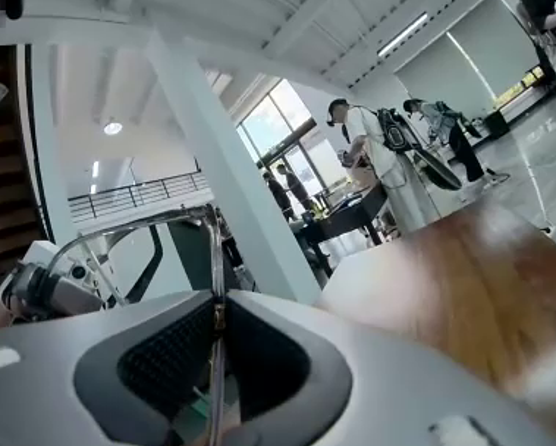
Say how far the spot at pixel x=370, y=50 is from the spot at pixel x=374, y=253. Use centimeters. ~404.8 centimeters
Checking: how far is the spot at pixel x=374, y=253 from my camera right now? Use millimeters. ~832 millimeters
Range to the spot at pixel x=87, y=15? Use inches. ~26.1 inches
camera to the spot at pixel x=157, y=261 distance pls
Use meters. ~1.127 meters
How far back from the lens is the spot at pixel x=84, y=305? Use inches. ~7.4 inches
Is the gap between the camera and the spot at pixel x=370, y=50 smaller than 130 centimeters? no
